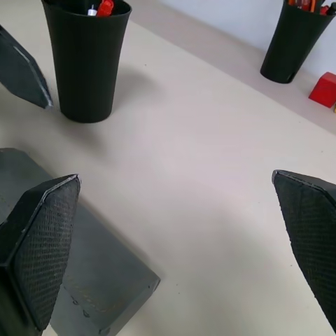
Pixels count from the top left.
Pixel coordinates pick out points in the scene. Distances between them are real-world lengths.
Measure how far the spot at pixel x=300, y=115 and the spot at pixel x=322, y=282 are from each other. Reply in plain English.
About 39.9 centimetres.
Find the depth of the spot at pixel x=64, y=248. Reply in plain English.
Roughly 8.3 centimetres from the viewpoint.
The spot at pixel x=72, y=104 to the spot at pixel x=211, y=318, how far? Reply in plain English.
Somewhere around 22.9 centimetres.
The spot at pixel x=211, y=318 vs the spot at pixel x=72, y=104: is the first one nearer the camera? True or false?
true
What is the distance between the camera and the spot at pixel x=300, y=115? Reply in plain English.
I'd say 42.5 centimetres.
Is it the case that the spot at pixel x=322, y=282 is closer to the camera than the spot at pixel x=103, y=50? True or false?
true
